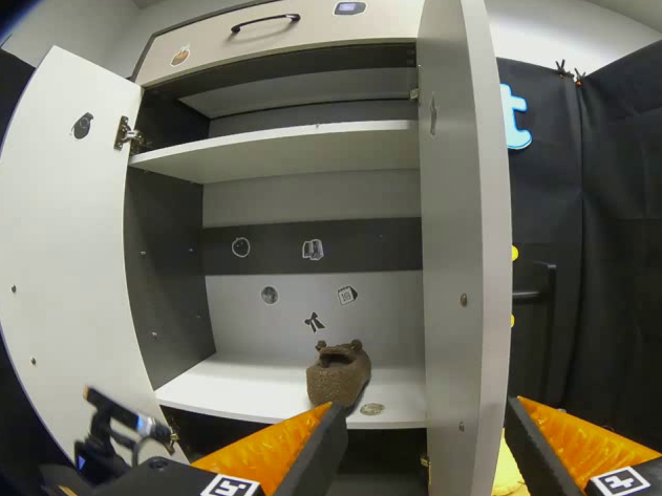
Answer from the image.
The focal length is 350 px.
how far away is pixel x=536, y=112 from the camera in this shot
A) 1713 millimeters
B) 944 millimeters
B
Which of pixel x=621, y=282 and pixel x=513, y=119 is at the greater distance from the camera?
A) pixel x=513, y=119
B) pixel x=621, y=282
A
Quick check: how far is pixel x=528, y=219 from pixel x=536, y=112?
A) 463 millimeters
B) 2136 millimeters
C) 215 millimeters
D) 994 millimeters
A
Looking at this photo, is pixel x=528, y=219 or pixel x=259, y=460 farther from where the picture was taken?
A) pixel x=259, y=460
B) pixel x=528, y=219
B
Tell me the distance from the camera to pixel x=592, y=405.
A) 527 millimeters
B) 788 millimeters
B
Is the gap between the camera and pixel x=239, y=289 smaller than 400 millimeters?
A) No
B) Yes
A
If you measured straight from pixel x=259, y=460 to pixel x=239, y=289 with a ruler, what would you get?
A) 2606 millimeters
B) 349 millimeters
C) 1333 millimeters
D) 682 millimeters
D
